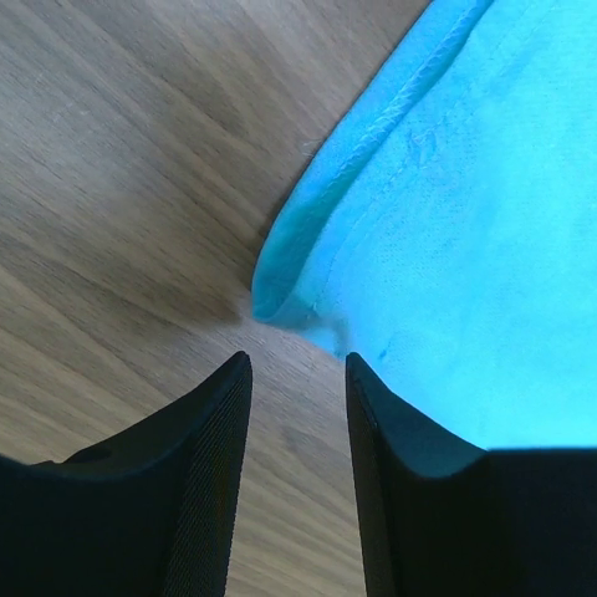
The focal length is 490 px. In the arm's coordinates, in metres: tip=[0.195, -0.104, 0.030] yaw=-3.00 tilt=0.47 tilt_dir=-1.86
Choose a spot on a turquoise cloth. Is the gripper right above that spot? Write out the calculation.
Turquoise cloth: at (493, 233)
Spot straight below the gripper: (284, 334)
Offset right in the image ≈ 0.072 m
Offset up in the image ≈ 0.031 m
Image right, in the arm's axes = (cos(yaw), sin(yaw)) = (cos(-3.00), sin(-3.00)) = (-0.990, -0.141)
Image up, in the arm's axes = (-sin(yaw), cos(yaw)) = (0.141, -0.990)
Move = offset right × image right + offset up × image up = 0.072 × (-0.990, -0.141) + 0.031 × (0.141, -0.990) = (-0.067, -0.041) m
Target = tip + move = (0.195, -0.104) + (-0.067, -0.041) = (0.128, -0.145) m
Distance to move = √((-0.067)² + (-0.041)²) = 0.079 m
Lined up (within 0.02 m)? 0.079 ≥ 0.02, so no
